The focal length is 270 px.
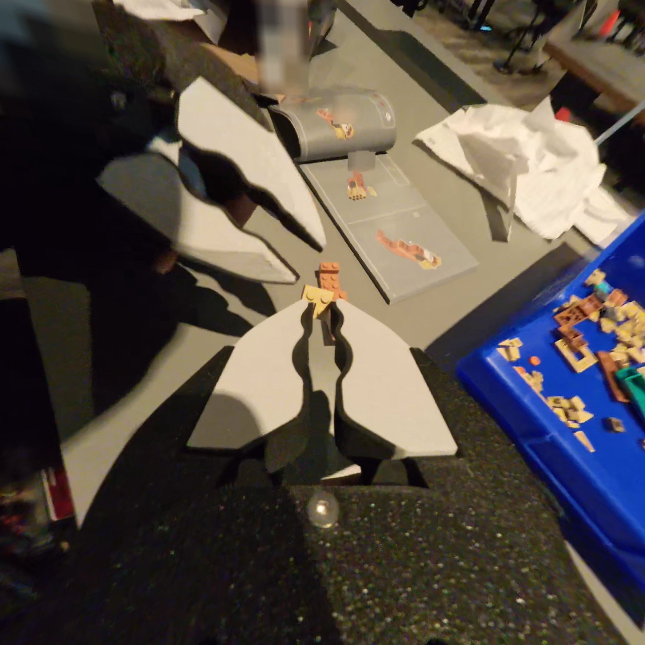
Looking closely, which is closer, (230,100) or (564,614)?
(564,614)

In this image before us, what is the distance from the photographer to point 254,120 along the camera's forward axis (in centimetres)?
12.3

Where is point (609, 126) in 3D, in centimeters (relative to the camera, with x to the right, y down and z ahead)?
(136.3, -93.2, 128.6)

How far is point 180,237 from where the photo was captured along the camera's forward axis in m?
0.116

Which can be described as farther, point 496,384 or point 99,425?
point 496,384

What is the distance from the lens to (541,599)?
0.132 ft

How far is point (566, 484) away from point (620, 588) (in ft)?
0.298

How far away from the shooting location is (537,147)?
336mm

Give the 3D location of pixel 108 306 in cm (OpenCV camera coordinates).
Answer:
(-15.0, -1.1, 18.9)

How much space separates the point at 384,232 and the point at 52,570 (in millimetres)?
329

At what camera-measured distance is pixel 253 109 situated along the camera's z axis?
0.404ft

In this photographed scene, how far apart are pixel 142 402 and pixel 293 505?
0.524 ft

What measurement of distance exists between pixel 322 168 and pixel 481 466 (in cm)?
31.7

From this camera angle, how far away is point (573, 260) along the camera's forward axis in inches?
13.32

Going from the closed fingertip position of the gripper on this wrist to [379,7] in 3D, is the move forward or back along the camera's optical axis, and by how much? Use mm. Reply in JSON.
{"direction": "forward", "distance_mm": 460}

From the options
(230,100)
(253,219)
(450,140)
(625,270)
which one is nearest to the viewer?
(230,100)

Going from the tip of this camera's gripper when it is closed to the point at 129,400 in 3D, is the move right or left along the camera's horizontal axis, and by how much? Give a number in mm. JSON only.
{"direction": "left", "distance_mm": 119}

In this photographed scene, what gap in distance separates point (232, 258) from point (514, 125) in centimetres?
43.4

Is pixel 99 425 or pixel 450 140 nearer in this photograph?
pixel 99 425

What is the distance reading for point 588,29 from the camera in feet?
11.326

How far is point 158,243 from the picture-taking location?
0.128 m

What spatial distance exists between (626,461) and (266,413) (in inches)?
12.62

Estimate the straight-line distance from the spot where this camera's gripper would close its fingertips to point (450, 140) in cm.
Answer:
38.4

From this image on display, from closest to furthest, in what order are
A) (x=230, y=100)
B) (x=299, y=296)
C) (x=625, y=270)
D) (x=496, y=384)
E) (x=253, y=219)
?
(x=230, y=100) → (x=496, y=384) → (x=299, y=296) → (x=253, y=219) → (x=625, y=270)

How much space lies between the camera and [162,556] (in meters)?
0.043

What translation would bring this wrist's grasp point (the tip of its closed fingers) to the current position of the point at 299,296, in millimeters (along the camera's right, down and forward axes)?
(-19, -12, 84)

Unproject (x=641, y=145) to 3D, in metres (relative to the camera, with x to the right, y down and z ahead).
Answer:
(1.478, -0.822, 1.255)
